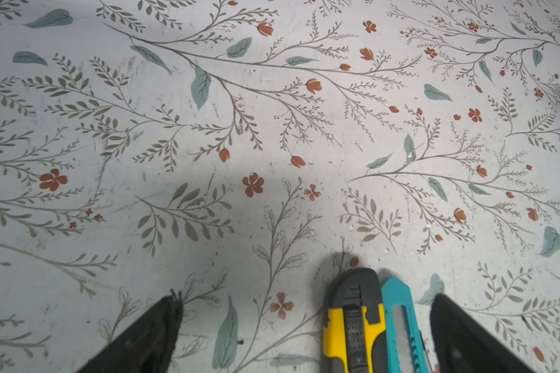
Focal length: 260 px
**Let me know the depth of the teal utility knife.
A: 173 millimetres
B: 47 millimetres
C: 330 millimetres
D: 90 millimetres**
A

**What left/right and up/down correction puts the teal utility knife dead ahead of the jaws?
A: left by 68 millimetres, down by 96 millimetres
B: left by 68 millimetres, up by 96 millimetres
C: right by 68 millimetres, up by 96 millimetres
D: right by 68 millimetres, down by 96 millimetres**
D

